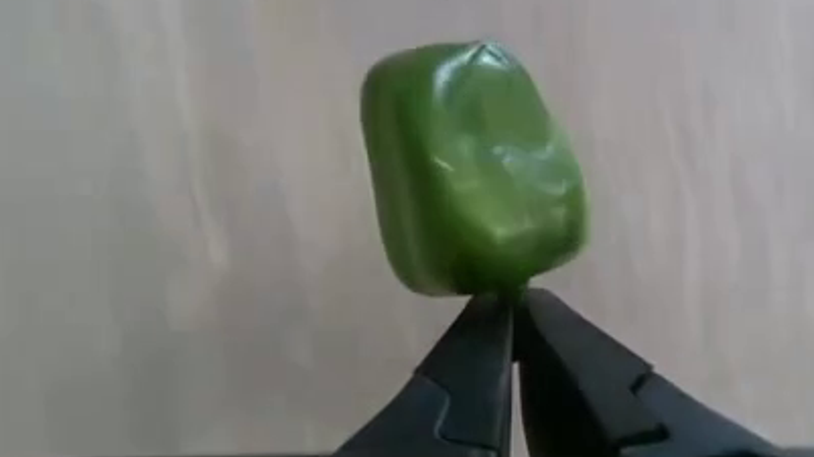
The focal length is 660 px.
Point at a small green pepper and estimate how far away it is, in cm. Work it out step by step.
Pixel: (478, 181)
Endpoints: (454, 45), (496, 292)
Apparent size = sqrt((496 - 454)**2 + (292 - 45)**2) = 251 px
Physical size ~ 3.7 cm
Depth = focal length * physical size / apparent size = 660 * 3.7 / 251 = 9.7 cm
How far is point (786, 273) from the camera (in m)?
0.150
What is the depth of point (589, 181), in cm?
14.8
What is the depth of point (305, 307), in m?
0.138
